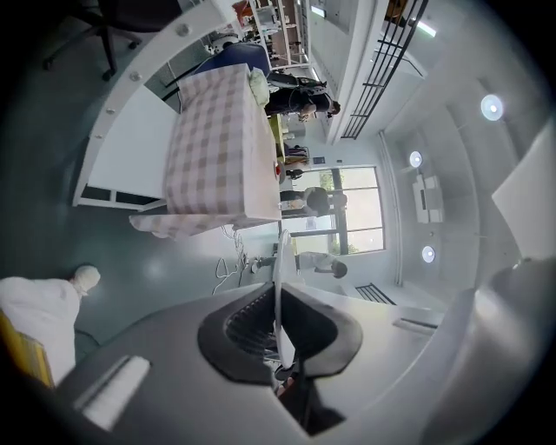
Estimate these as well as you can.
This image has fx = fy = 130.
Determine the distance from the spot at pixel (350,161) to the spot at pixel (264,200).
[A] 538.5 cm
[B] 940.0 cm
A

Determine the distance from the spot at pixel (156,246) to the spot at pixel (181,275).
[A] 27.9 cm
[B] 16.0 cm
A

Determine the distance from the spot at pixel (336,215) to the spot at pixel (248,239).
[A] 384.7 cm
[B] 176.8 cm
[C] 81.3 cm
A

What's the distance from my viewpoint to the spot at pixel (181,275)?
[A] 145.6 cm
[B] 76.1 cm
B

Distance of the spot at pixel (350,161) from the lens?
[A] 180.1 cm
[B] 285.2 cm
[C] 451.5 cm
C

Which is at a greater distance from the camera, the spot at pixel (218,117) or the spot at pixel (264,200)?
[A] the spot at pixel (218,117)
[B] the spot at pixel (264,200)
B

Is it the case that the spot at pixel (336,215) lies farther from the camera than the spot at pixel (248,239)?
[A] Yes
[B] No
A

